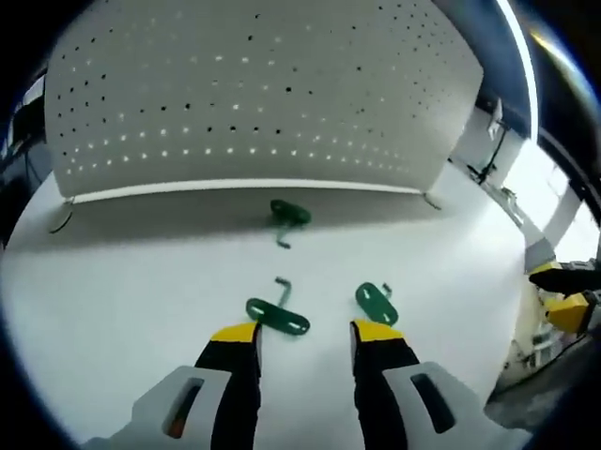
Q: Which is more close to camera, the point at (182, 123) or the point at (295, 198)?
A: The point at (182, 123) is closest.
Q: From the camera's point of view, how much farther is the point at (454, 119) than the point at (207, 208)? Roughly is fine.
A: Something like 8 centimetres.
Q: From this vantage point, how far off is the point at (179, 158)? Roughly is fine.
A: The depth is 18 centimetres.
